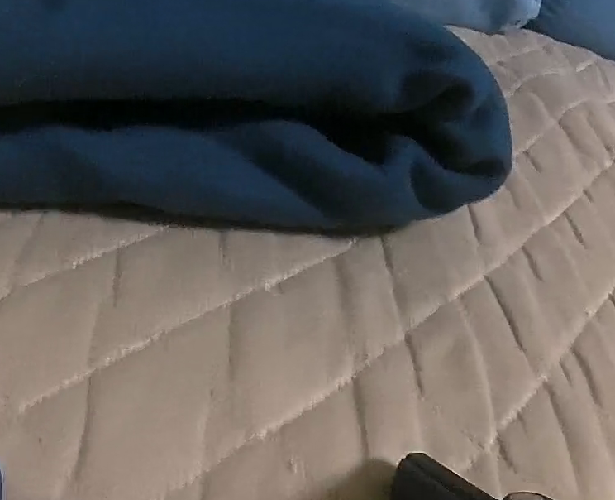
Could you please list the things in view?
There is a folded navy fabric item, a beige quilted cover, some light and dark blue fabric at the top right, a black object at the bottom edge and a bit of something blue at the bottom left.
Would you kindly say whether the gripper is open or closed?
It can't be told from this view.
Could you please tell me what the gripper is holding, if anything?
Nothing that can be seen.
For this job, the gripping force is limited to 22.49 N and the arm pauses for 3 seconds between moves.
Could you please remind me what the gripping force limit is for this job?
The gripping force is limited to 22.49 N.
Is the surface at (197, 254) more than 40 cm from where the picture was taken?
no
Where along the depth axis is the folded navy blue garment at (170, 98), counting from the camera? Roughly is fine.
19 cm
